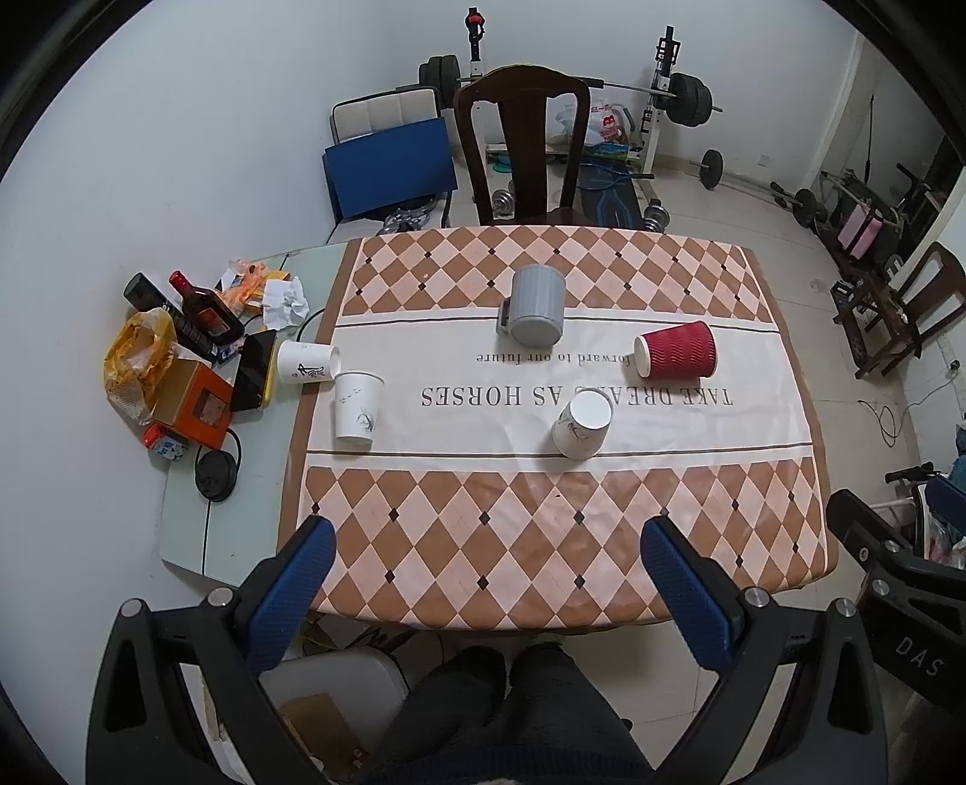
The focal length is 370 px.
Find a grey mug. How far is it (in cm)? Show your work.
Location: (533, 305)
Endpoints: (509, 296), (564, 315)
Size in pixels = sqrt((564 - 509)^2 + (315 - 296)^2) = 58 px
True size: about 8.3 cm
Distance from the camera = focal length * true size / size in pixels = 370 * 8.3 / 58 = 52.9 cm
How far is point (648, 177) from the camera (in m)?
1.571
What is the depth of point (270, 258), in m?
0.706
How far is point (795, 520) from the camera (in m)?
0.407
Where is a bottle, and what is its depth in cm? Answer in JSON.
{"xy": [204, 308], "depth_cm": 51.5}
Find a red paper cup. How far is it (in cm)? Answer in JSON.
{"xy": [677, 359], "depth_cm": 46.3}
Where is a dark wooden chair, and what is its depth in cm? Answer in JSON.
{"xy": [523, 145], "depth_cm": 91.9}
